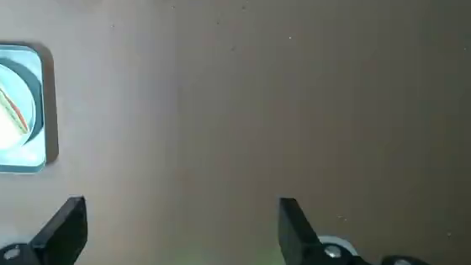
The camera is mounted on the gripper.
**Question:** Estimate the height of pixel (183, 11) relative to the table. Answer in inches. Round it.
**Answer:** 0

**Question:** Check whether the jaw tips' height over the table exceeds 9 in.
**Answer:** yes

